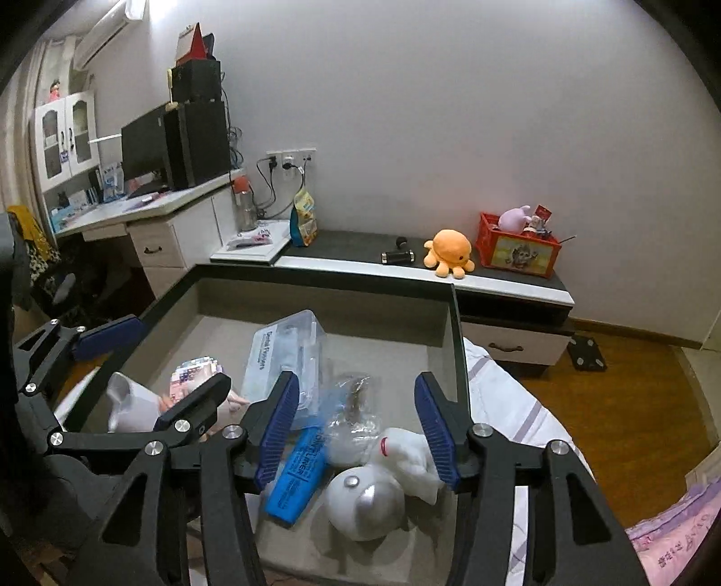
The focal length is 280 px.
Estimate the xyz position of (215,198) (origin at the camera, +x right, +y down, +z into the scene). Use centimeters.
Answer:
(-59.1, -47.0, 100.6)

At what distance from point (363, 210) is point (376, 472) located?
1.188 m

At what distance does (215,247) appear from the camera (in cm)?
107.1

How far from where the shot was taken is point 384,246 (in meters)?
1.113

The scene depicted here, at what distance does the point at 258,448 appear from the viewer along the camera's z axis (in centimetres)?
7.2

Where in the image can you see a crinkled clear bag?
[352, 406]

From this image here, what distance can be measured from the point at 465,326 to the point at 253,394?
35.79 inches

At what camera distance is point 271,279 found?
0.892 ft

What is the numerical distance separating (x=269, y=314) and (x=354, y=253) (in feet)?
2.687

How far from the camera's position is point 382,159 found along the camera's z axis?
1034mm

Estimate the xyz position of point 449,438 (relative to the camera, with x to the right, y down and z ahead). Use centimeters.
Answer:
(2.8, 3.7, 7.1)

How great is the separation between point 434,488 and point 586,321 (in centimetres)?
172.5

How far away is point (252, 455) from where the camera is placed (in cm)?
7.0

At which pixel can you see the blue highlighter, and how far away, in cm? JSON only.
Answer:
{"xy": [295, 478], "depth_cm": 14.5}

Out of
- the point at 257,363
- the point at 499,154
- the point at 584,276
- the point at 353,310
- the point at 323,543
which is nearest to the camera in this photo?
the point at 323,543

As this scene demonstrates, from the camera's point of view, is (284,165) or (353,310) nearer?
(353,310)

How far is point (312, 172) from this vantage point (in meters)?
1.123

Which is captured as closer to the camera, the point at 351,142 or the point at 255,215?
the point at 351,142

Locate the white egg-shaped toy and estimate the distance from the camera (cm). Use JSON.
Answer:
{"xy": [365, 501], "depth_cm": 11.1}

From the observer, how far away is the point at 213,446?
0.068 m
